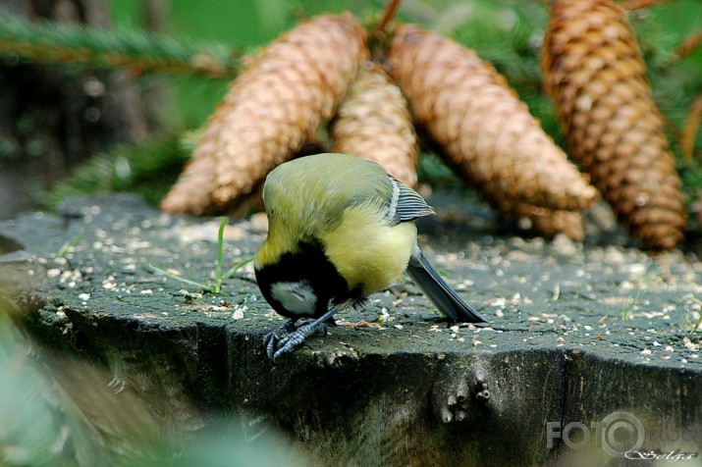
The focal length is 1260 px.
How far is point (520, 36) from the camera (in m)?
0.72
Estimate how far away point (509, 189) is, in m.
0.59
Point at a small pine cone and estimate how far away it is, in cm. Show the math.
Position in the image: (482, 123)
Edges: (394, 36), (574, 209)
Size in the image = √((574 − 394)² + (209 − 36)²) = 250 px
Actual size ≈ 12.4 cm
Depth = focal length × actual size ÷ size in the image = 1260 × 12.4 ÷ 250 = 62.5 cm
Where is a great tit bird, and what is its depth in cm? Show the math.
Position in the image: (341, 244)
Edges: (264, 242), (484, 319)
Size in the image = √((484 − 264)² + (319 − 242)²) = 233 px
Actual size ≈ 8.7 cm
Depth = focal length × actual size ÷ size in the image = 1260 × 8.7 ÷ 233 = 47.0 cm
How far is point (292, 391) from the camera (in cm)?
45.2
